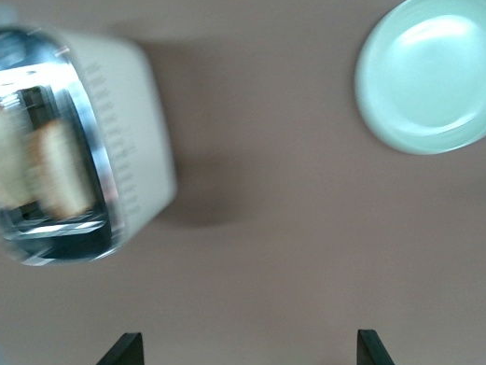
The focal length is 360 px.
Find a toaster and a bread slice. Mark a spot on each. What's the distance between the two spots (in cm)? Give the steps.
Toaster: pixel (74, 170), depth: about 36.4 cm
Bread slice: pixel (63, 189), depth: about 35.6 cm
Gap across the image: about 2.1 cm
Depth gap = 36.4 - 35.6 = 0.8 cm
Straight-line distance = sqrt(gap across the image^2 + depth gap^2) = sqrt(2.1^2 + 0.8^2) = 2.2 cm
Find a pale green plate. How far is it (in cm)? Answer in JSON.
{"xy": [443, 70], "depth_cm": 46.3}
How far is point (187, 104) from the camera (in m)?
0.516
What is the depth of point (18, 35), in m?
0.329
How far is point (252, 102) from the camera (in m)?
0.507
